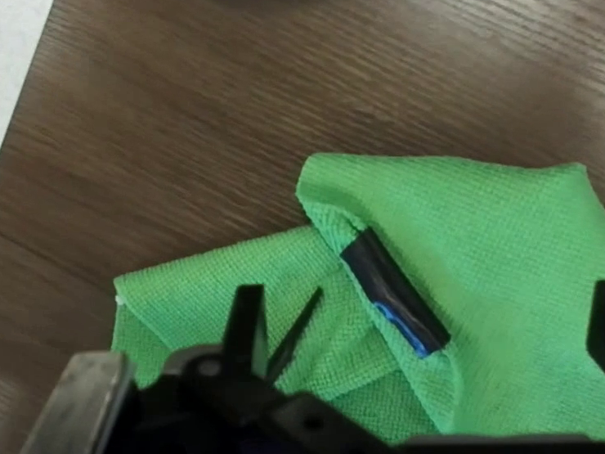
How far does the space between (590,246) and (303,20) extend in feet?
0.475

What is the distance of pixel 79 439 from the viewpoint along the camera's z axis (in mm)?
89

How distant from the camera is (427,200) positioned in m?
0.224

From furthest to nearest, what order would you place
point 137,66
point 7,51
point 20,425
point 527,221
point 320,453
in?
point 7,51
point 20,425
point 137,66
point 527,221
point 320,453

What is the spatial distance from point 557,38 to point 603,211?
7.0cm

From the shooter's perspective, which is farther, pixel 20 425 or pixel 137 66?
pixel 20 425

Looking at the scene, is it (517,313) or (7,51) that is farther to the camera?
(7,51)

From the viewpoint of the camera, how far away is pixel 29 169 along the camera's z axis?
0.933 feet

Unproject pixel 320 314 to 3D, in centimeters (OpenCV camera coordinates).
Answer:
(0.8, 3.7, 24.9)

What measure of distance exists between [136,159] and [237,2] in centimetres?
8.2

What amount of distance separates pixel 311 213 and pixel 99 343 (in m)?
0.125

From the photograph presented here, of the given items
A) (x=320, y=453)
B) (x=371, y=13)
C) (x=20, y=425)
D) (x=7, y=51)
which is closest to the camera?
(x=320, y=453)

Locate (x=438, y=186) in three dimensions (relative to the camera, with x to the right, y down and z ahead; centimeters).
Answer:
(5.1, -1.5, 22.1)

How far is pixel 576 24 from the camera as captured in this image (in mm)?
227

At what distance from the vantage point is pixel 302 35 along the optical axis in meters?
0.253

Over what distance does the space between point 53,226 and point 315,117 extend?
0.436ft

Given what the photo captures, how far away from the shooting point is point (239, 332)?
0.419 ft

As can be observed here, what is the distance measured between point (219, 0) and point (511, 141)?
0.446 ft

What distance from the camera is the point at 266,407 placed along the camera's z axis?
0.096m

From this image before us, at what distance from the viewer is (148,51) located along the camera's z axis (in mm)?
269

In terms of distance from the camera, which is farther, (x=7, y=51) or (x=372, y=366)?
(x=7, y=51)

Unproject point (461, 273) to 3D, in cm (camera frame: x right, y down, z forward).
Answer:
(6.1, 1.8, 22.8)

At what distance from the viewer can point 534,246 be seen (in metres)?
0.216
